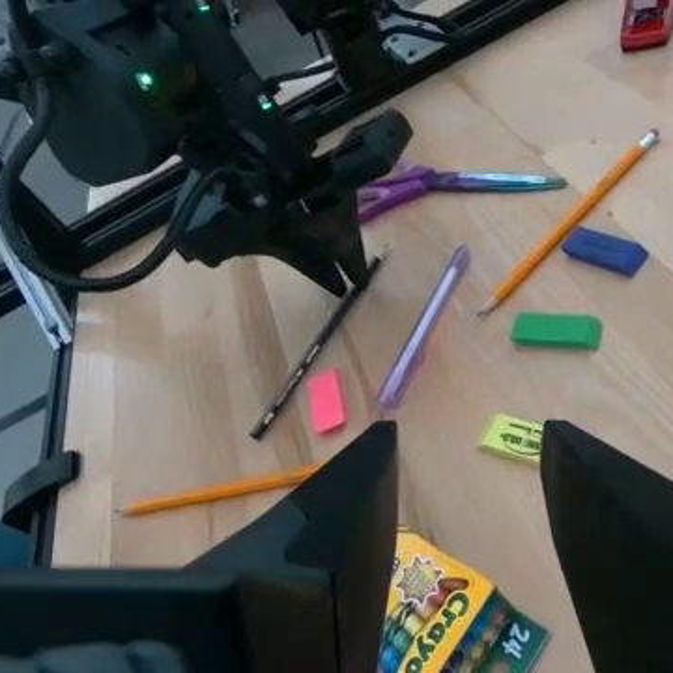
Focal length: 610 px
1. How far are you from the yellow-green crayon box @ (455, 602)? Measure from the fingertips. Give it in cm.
16.3 cm
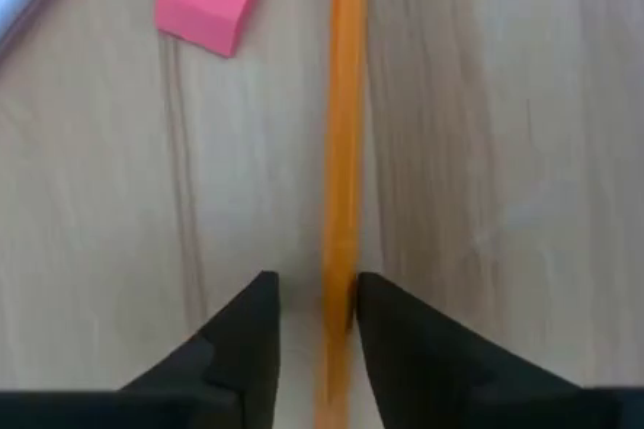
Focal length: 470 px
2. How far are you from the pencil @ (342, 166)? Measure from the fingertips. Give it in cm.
3.1 cm
